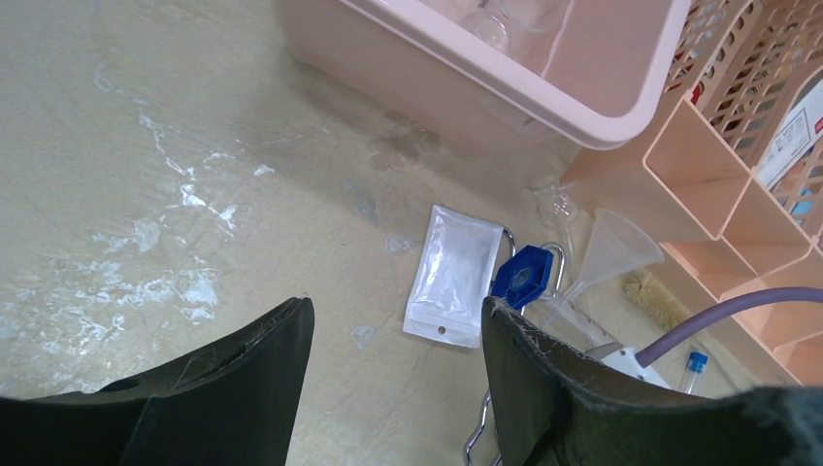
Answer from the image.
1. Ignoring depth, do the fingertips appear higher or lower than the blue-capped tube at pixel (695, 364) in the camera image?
higher
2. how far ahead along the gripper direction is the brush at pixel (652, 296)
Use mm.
approx. 133 mm
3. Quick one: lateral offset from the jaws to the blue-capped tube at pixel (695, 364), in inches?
10.4 in to the right
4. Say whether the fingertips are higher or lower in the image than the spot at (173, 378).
higher
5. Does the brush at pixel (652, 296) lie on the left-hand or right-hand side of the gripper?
right
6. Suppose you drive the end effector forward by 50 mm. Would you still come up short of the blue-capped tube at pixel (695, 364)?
yes
